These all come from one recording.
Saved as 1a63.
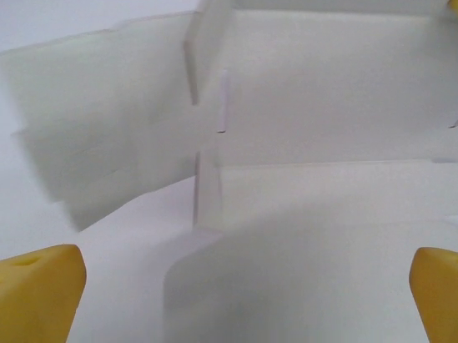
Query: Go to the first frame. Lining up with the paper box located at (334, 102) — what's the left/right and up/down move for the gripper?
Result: 1.9 inches to the right and 0.3 inches up in the gripper frame.
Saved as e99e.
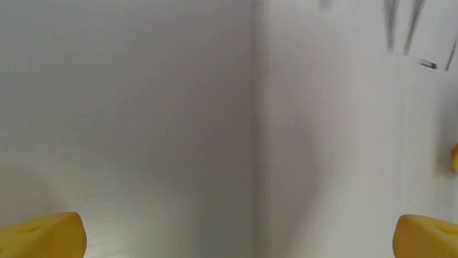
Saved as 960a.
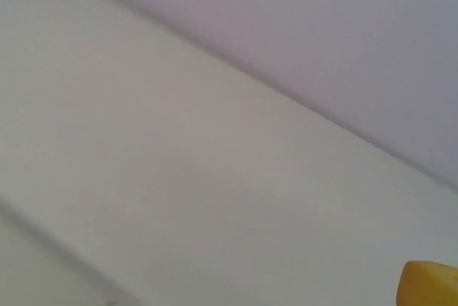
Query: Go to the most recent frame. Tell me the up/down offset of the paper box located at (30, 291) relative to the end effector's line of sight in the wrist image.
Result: Estimate: 6.9 inches down.
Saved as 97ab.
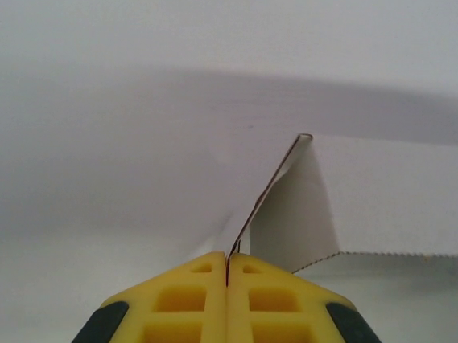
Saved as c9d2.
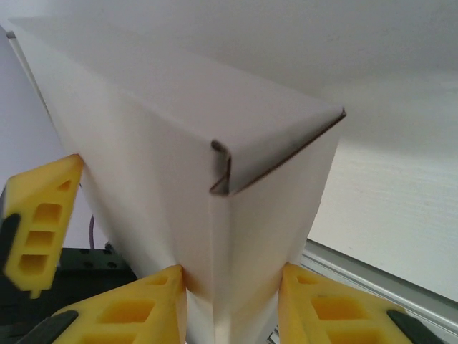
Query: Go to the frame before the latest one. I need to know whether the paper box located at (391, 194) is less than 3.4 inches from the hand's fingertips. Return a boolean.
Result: True
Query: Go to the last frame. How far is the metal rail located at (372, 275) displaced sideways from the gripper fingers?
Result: Best guess: 4.1 inches to the right.
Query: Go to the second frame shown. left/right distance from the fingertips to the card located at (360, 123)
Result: For the card located at (360, 123): 3.3 inches to the right.
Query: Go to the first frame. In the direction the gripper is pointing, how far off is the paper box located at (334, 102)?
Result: Roughly 4.7 inches.
